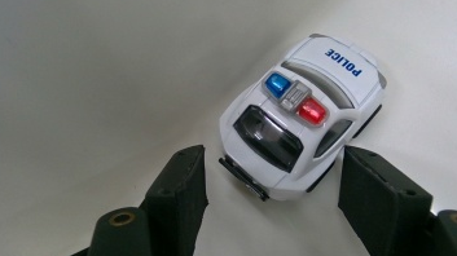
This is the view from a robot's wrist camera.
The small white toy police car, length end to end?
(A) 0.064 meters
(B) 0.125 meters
(A) 0.064 meters
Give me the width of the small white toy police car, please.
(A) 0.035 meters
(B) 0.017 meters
(A) 0.035 meters
